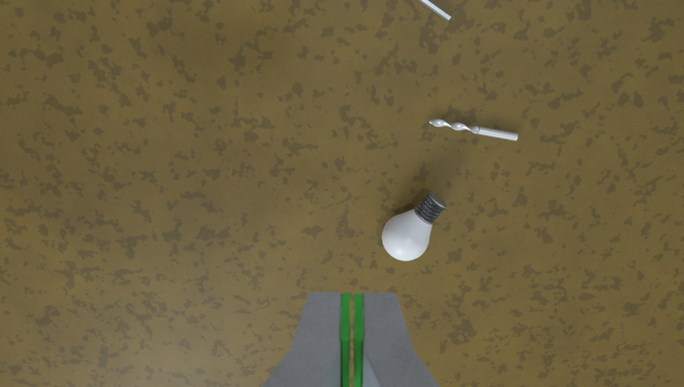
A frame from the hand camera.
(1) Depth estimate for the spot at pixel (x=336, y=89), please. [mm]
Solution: The depth is 337 mm.
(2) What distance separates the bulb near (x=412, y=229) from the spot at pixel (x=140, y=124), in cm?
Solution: approx 20.5 cm
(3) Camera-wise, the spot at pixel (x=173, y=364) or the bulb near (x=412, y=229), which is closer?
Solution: Closer: the bulb near (x=412, y=229)
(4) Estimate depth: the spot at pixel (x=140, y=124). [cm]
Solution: Somewhere near 35.0 cm.
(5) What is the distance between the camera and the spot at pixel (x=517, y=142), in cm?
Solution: The spot at pixel (x=517, y=142) sits about 35.0 cm away.
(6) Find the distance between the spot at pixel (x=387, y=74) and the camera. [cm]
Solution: Estimated at 33.2 cm.
